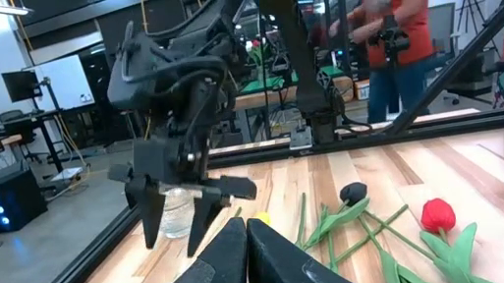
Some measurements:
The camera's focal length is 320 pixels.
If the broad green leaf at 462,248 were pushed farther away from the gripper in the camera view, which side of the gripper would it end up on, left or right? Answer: right
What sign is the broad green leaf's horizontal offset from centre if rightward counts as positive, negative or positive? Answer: positive
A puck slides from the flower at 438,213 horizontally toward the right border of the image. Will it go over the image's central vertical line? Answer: no
